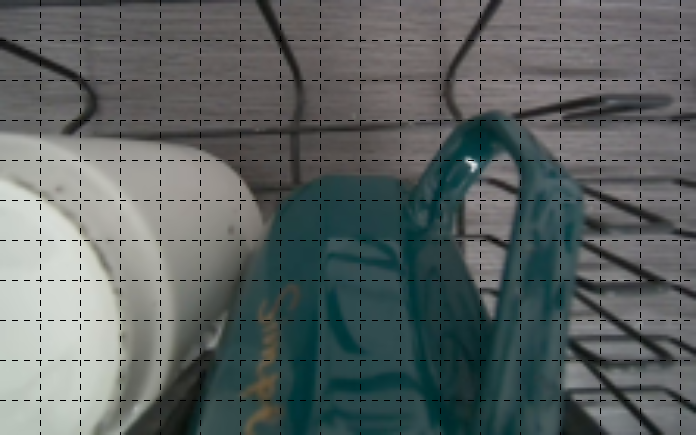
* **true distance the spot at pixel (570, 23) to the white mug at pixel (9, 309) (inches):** 9.6
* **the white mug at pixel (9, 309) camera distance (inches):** 2.9
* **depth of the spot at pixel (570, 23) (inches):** 6.5
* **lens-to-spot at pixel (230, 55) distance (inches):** 6.7
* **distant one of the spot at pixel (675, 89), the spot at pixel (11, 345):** spot at pixel (675, 89)
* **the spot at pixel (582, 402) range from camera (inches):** 7.5
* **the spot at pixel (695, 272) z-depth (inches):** 7.2
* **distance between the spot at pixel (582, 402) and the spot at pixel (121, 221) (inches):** 9.4
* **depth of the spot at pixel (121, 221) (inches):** 3.0
